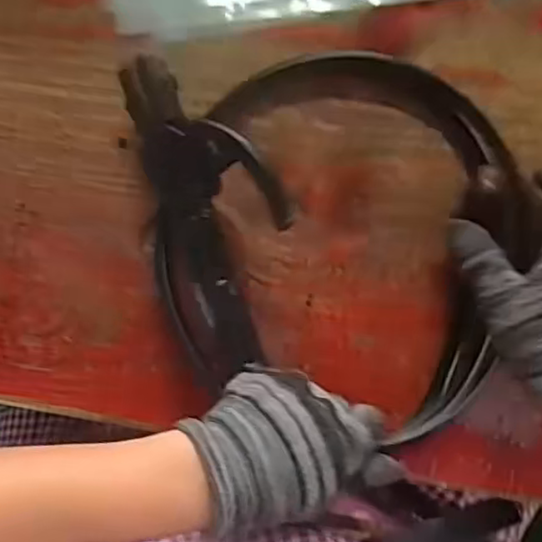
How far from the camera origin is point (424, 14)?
450mm

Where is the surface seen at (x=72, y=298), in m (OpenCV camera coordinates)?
(-0.133, 0.020, 0.420)

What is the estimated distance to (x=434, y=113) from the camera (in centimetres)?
44.6

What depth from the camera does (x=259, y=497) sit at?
31.9 centimetres

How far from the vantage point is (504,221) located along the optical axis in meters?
0.427

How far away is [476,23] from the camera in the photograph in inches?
17.74

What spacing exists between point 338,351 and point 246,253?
0.287 feet

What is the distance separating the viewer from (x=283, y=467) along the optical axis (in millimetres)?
324

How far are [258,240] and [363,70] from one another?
122mm

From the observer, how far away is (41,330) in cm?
41.6

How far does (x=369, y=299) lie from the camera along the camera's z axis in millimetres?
440

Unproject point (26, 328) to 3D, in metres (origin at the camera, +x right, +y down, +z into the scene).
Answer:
(-0.164, 0.039, 0.415)

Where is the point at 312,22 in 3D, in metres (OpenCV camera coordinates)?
(0.020, -0.149, 0.443)

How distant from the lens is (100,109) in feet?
1.431
